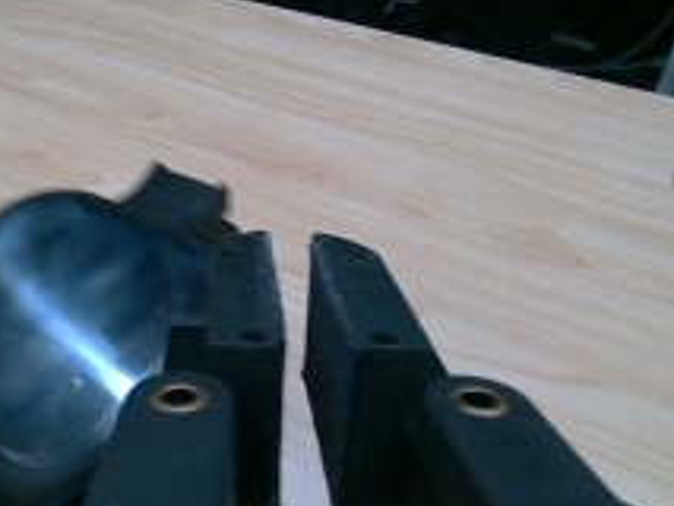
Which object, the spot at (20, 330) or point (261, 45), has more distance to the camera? The more distant is point (261, 45).
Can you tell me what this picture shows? Two dark gripper fingers reach over a light wood-grain surface, with a shiny, dark rounded object on the left.
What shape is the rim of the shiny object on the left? Its rim looks rounded.
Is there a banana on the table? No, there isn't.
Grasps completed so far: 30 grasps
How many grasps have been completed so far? 30 grasps have been completed so far.
